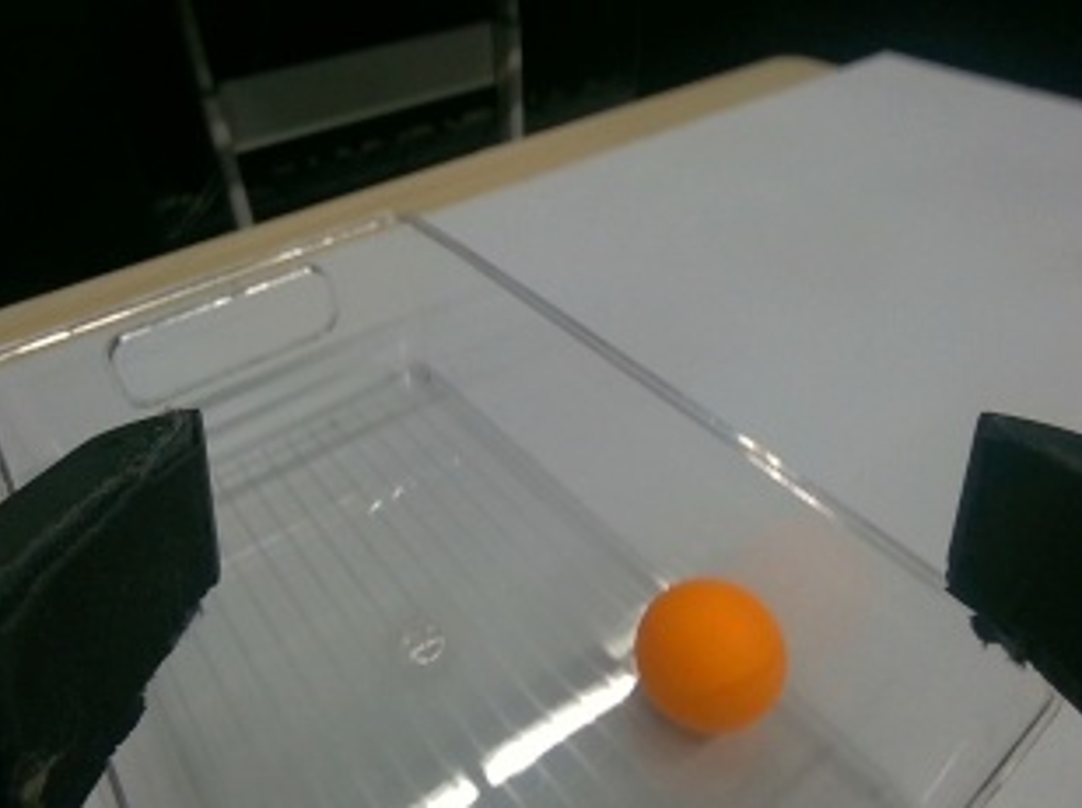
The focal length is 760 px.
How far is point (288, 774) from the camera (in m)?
0.214
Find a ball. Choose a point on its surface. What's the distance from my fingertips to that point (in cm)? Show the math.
Where the fingertips would meet: at (579, 438), depth ~ 11.4 cm
Ball: at (712, 655), depth ~ 19.8 cm
Ahead = object depth - fingertip depth = 19.8 - 11.4 = 8.4 cm
Right of the fingertips ~ 4.2 cm
Down from the fingertips ~ 6.3 cm
Distance = sqrt(ahead**2 + right**2 + down**2) = sqrt(8.4**2 + 4.2**2 + 6.3**2) = 11.3 cm
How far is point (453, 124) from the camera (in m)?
2.317
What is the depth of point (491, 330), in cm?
37.4
